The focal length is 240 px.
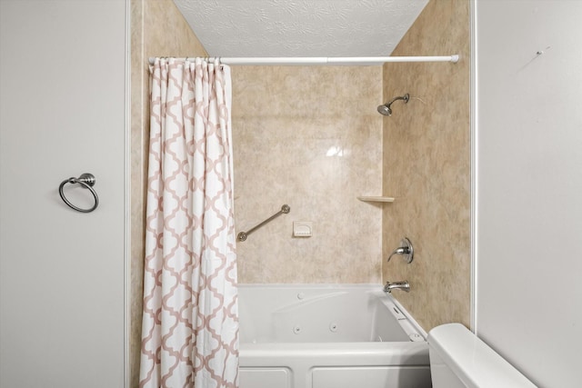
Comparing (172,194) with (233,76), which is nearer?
(172,194)

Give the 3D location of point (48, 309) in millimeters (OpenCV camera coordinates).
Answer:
(-929, 443, 938)

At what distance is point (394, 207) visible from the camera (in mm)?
1680

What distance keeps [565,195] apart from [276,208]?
1.51 m

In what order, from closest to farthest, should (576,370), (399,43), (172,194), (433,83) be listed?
(576,370)
(172,194)
(433,83)
(399,43)

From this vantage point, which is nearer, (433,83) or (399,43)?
(433,83)

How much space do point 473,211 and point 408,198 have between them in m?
0.54

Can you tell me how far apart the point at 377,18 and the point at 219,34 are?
948mm

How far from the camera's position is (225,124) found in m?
1.03

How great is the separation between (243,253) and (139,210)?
1017mm

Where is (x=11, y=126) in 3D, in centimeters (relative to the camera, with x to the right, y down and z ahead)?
(-107, -26, 93)

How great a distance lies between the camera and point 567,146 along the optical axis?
603 mm

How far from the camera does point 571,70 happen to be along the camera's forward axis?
595mm

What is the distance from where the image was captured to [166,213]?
977mm

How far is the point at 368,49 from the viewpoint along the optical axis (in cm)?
169

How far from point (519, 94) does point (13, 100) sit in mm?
1757

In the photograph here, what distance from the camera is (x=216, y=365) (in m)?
0.95

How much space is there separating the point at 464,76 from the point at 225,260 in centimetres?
121

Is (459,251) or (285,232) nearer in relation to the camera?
(459,251)

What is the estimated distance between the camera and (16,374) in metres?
0.93

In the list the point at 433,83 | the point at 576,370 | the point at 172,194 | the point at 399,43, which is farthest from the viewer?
the point at 399,43

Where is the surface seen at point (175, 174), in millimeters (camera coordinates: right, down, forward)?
(-471, -81, 993)

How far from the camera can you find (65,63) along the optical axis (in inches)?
36.8
